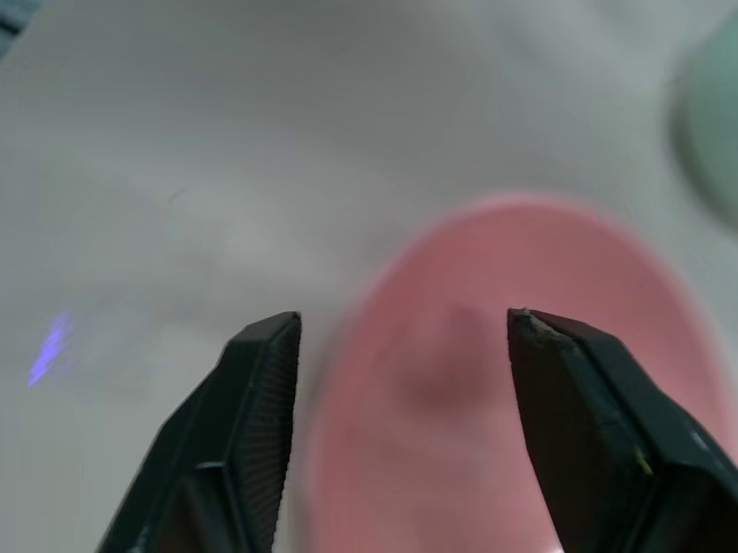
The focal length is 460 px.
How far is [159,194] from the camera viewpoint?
149mm

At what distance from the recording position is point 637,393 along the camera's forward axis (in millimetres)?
63

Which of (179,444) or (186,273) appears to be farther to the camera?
(186,273)

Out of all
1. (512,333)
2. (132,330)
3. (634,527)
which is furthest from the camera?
(132,330)

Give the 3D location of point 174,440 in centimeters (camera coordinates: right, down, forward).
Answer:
(-2.6, 2.2, 6.1)

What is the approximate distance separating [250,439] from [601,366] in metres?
0.052

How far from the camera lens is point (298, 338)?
0.100m

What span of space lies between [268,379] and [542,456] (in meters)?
0.051

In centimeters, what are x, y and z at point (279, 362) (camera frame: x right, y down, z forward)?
(-1.5, 1.5, 7.9)

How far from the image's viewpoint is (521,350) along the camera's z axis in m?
0.093

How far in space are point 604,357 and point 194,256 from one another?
12.4 centimetres

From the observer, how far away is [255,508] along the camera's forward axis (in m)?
0.065

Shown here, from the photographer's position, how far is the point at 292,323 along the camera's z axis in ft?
0.304

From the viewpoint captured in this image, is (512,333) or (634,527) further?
(512,333)

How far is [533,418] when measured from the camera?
0.282 ft

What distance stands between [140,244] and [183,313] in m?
0.026

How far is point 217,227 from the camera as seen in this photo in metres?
0.154
